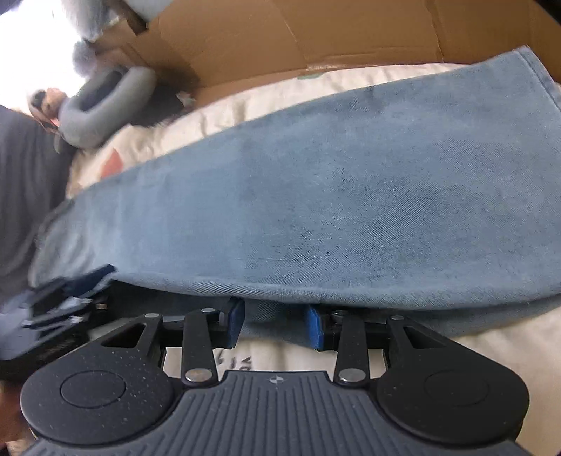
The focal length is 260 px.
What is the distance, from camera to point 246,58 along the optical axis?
40.5 cm

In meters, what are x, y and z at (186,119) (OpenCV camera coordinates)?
(-0.180, -0.222, 0.424)

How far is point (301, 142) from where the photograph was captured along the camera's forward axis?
0.823 ft

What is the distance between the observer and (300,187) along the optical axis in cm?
22.5

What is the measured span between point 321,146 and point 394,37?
0.194m

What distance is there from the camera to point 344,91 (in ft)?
0.846

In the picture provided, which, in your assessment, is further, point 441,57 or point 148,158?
point 148,158

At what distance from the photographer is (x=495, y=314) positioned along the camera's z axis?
106 millimetres

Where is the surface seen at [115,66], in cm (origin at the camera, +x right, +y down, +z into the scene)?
(-45.3, -46.7, 48.0)

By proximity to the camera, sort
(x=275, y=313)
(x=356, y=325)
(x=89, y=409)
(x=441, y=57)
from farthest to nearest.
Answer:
(x=441, y=57)
(x=275, y=313)
(x=356, y=325)
(x=89, y=409)

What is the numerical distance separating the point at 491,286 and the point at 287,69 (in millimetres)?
439

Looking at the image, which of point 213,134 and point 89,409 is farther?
point 213,134

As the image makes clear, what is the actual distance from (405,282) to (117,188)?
481 mm

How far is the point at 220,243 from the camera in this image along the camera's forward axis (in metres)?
0.239

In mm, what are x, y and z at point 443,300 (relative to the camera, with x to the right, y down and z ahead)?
(83, 32, 114)

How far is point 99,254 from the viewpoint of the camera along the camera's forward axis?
14.13 inches

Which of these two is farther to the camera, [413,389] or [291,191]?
[291,191]

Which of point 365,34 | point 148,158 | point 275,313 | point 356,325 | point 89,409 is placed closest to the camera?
point 89,409

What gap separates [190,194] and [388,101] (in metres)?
0.246

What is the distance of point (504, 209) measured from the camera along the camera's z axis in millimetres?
131

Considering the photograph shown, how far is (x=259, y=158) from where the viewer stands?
0.880 ft

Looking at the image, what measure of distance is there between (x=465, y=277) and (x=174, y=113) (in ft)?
1.891

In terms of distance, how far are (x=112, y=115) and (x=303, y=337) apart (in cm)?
57.3
